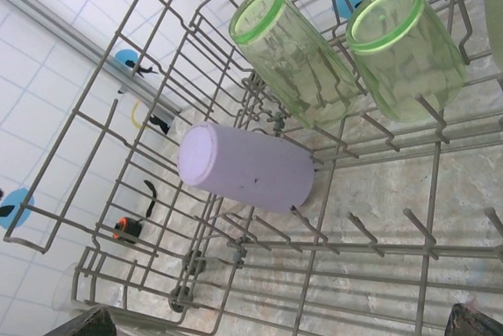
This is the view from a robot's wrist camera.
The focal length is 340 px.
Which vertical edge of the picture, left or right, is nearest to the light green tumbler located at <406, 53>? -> right
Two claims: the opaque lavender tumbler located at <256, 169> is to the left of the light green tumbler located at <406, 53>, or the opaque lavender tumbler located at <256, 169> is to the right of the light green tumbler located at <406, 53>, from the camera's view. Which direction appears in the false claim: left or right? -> right
